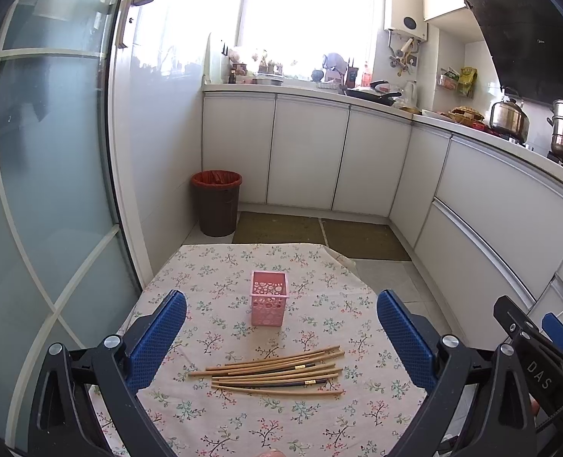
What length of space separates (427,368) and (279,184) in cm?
135.5

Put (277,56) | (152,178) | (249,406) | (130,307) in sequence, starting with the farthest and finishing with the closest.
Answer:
(277,56) > (152,178) > (130,307) > (249,406)

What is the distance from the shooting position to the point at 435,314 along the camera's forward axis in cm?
85.6

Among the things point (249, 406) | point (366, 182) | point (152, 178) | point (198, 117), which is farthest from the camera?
point (366, 182)

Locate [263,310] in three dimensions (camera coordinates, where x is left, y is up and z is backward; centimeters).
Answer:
(3.8, -16.8, -46.1)

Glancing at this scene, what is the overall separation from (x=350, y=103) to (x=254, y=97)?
519 millimetres

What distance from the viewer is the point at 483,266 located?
614 millimetres

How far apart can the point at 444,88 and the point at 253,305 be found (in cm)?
183.6

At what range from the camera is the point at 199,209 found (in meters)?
1.19

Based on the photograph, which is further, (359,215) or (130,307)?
(359,215)

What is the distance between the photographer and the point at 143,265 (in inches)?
21.64

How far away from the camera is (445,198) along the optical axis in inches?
34.87

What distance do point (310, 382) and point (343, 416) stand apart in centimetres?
9.6

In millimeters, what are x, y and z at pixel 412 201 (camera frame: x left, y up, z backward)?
(-738, 155, -1180)

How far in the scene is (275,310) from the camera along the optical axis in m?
0.46

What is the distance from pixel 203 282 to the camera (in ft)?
1.92

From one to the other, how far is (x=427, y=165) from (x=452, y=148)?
0.22 meters

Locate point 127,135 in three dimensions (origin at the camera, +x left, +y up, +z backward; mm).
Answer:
(338, 204, -408)

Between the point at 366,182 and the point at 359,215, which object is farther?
the point at 359,215

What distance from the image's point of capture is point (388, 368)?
40.0 centimetres

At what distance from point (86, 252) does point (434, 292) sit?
129.8cm

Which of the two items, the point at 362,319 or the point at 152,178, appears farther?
the point at 152,178

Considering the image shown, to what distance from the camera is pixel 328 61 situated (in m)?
1.24
